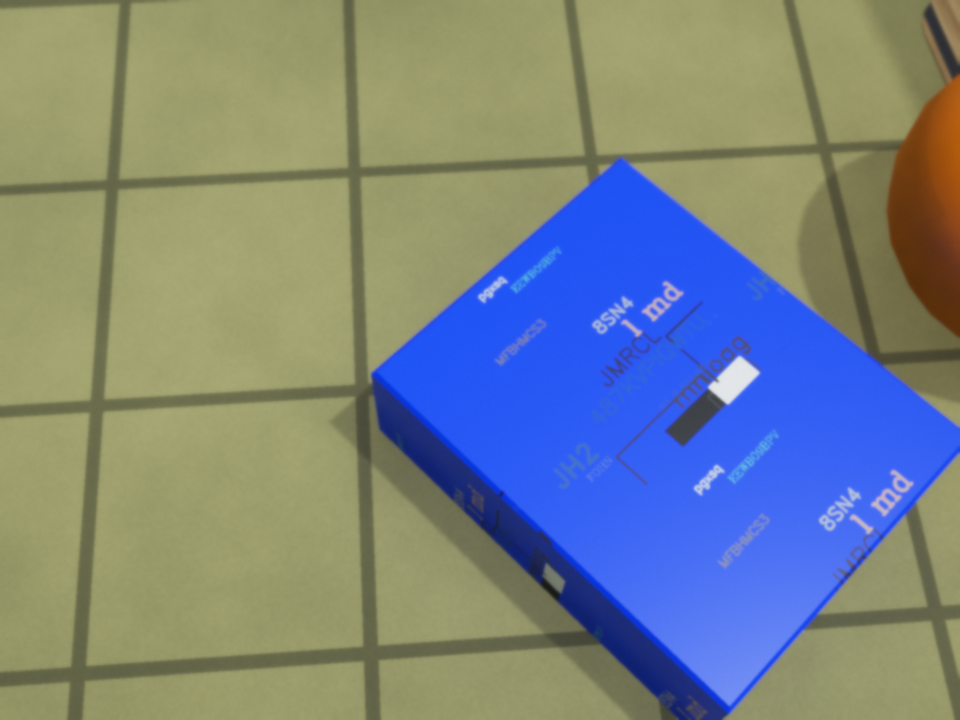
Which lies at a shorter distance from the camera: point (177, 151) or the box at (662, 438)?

The box at (662, 438).

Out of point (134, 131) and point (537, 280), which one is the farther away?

Point (134, 131).

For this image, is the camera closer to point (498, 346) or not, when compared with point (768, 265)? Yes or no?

Yes.

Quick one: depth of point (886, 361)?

0.253 m.

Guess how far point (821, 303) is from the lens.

0.259 m.

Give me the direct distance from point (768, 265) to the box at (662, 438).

0.068 m.

